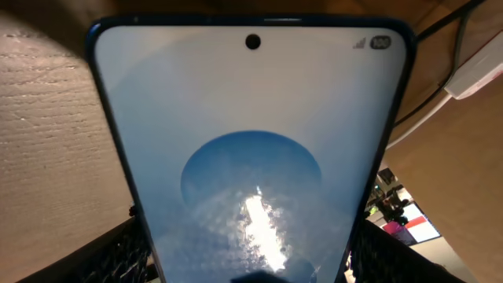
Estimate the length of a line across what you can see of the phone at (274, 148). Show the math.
Real span: about 7.5 cm
Opposite edges: (117, 148), (384, 148)
Span in pixels = 384 - 117 = 267 px
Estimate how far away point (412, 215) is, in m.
2.161
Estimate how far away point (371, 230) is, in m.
0.082
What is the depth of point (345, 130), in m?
0.070
